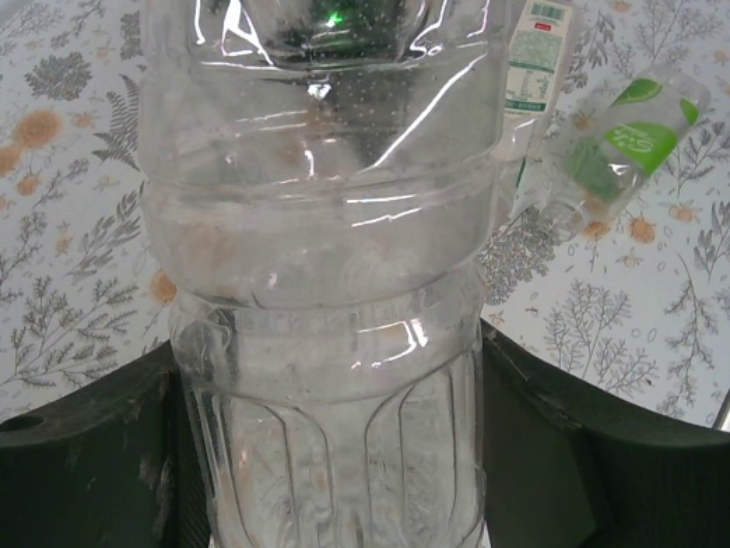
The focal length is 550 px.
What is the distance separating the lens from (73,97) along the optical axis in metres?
0.48

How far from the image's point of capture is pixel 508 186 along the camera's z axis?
421 millimetres

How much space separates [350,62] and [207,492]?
0.09 m

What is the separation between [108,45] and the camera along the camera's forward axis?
1.651 feet

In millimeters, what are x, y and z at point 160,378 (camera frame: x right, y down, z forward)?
(-36, 18, 96)

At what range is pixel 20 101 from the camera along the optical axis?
480mm

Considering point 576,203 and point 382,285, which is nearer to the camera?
point 382,285

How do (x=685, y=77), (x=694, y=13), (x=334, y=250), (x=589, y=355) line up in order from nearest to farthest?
1. (x=334, y=250)
2. (x=589, y=355)
3. (x=685, y=77)
4. (x=694, y=13)

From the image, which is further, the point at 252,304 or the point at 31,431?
the point at 252,304

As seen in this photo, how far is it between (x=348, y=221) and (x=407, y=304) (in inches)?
0.79

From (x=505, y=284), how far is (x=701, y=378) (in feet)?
0.48

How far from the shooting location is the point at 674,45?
1.642ft

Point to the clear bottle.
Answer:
(319, 196)

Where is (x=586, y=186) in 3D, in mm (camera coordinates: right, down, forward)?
(173, -69, 432)

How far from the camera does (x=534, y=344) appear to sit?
40.0cm

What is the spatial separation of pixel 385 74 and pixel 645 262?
385mm

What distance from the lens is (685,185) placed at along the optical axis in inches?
17.61

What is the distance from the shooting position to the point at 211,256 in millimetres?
100
